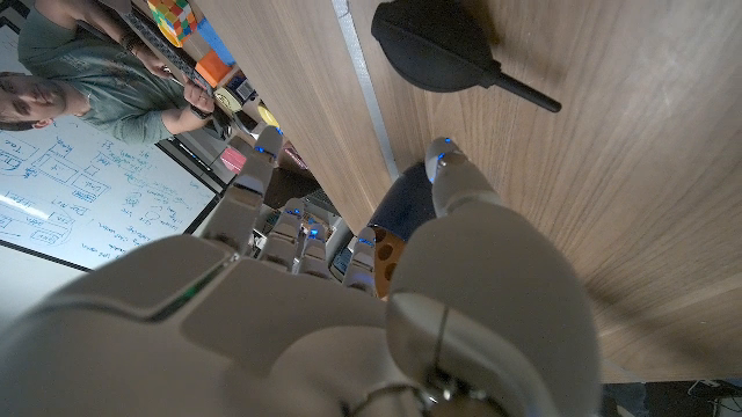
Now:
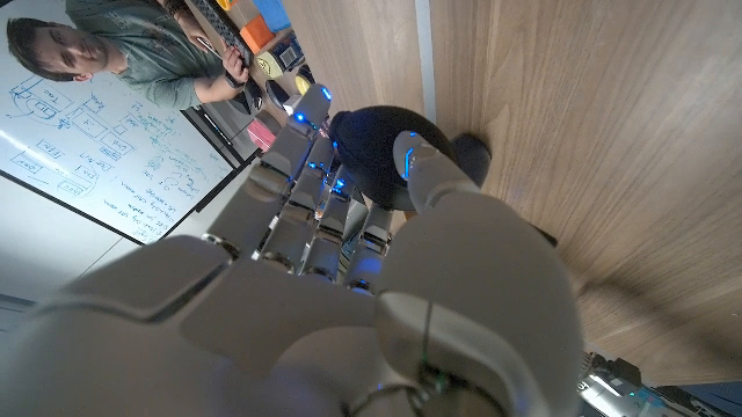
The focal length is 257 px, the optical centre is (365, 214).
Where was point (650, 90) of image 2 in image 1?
[584, 125]
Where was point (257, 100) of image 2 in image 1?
[226, 128]
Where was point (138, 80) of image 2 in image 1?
[103, 120]
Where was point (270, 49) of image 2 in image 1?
[226, 83]
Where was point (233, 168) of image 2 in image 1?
[216, 193]
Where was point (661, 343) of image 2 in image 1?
[641, 346]
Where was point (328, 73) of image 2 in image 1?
[282, 108]
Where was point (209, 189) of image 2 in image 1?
[192, 218]
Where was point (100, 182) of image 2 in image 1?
[76, 226]
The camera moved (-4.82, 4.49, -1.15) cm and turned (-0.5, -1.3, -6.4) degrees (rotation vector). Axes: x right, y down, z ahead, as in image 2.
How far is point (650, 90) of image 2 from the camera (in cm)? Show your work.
Same point in image 1: (584, 125)
Lens distortion: small, but non-square pixels can throw off triangulation
Depth ≈ 20.2 cm
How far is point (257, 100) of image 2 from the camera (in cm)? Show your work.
Same point in image 1: (226, 128)
Lens distortion: small, but non-square pixels can throw off triangulation
Depth ≈ 98.9 cm
